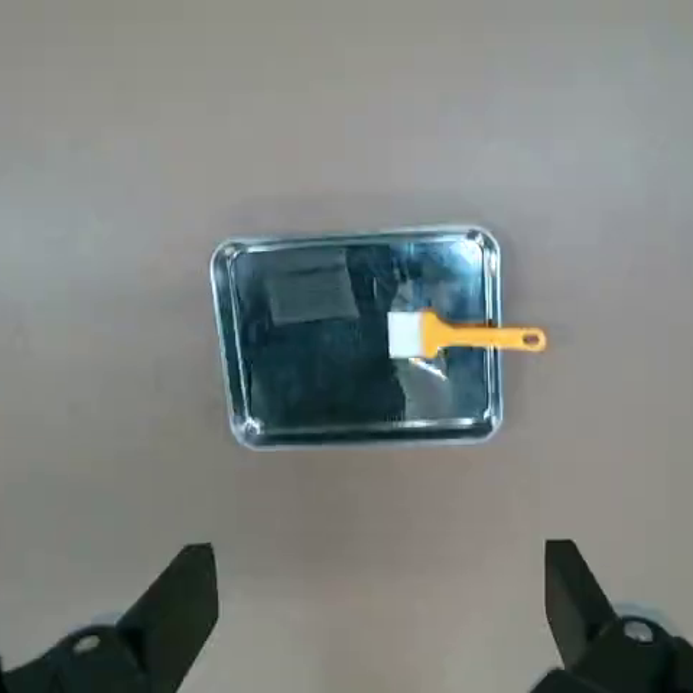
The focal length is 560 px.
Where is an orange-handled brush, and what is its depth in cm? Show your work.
Position in the image: (465, 335)
Opposite edges: (388, 336), (542, 330)
Size in the image = √((542 - 388)² + (336 - 330)²) = 154 px
Physical size ≈ 14.6 cm
Depth = focal length × physical size / size in the image = 560 × 14.6 / 154 = 53.1 cm
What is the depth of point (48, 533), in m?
0.608
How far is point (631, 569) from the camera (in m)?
0.584
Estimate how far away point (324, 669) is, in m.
0.629
